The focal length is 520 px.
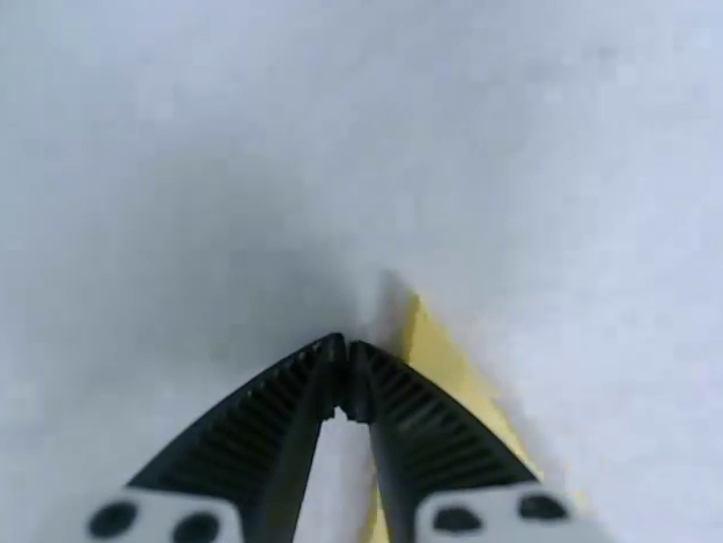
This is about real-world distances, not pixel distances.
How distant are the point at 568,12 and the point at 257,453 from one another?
12.8 centimetres

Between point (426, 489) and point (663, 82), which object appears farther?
point (663, 82)

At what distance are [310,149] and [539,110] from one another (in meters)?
0.059

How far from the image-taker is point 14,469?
0.125 m

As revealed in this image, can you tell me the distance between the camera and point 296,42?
0.123 meters

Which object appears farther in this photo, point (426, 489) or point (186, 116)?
point (186, 116)

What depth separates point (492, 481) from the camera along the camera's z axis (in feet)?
0.273

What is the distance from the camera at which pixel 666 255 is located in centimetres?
14.7

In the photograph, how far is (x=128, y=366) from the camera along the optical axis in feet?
0.412

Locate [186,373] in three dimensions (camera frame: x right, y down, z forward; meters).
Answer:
(-0.043, 0.025, 0.128)

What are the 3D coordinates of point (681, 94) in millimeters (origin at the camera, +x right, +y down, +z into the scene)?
(85, -47, 141)

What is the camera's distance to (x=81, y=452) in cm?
12.7

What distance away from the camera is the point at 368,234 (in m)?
0.132

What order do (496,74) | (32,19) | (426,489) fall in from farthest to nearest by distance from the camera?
(496,74)
(32,19)
(426,489)

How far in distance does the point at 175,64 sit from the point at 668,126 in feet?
0.415

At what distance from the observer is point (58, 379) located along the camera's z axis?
4.85 inches

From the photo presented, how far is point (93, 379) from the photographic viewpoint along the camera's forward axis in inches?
4.90

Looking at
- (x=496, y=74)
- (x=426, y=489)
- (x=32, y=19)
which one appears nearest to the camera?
(x=426, y=489)

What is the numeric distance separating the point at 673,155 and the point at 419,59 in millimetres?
74

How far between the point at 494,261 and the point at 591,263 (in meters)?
0.027

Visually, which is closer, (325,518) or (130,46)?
(130,46)

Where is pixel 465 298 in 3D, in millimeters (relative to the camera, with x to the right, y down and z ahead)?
(27, 7, 138)

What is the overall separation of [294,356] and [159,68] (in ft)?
0.236
